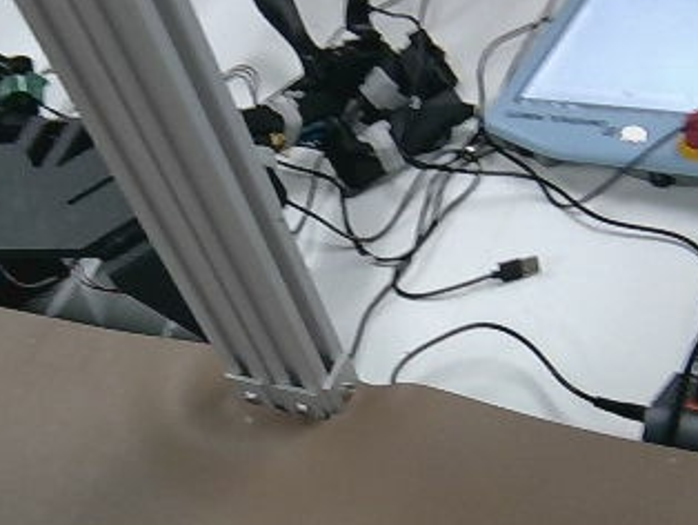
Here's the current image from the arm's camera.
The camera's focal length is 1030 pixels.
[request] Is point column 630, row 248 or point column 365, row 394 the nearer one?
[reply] Point column 365, row 394.
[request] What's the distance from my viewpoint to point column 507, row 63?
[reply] Around 911 millimetres.
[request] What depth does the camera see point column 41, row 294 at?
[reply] Around 785 millimetres.
